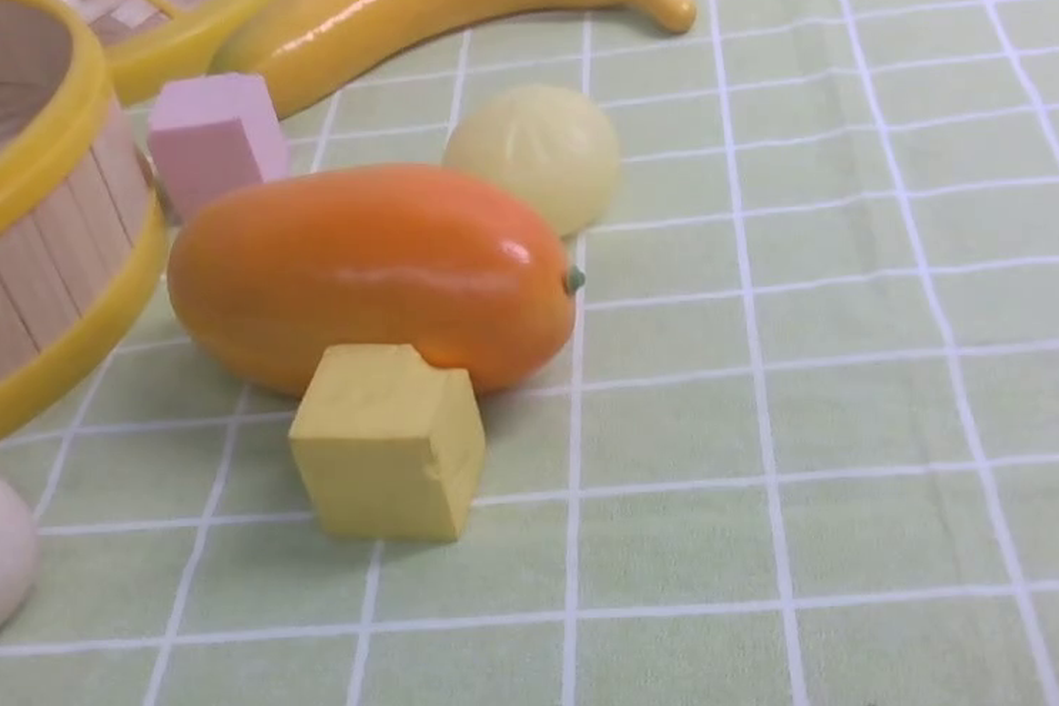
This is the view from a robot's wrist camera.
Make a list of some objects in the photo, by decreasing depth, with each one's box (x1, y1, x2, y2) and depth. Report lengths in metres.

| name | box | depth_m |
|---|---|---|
| pink cube block | [147, 73, 291, 221] | 0.415 |
| white round ball | [443, 84, 621, 237] | 0.375 |
| yellow cube block | [289, 345, 486, 542] | 0.291 |

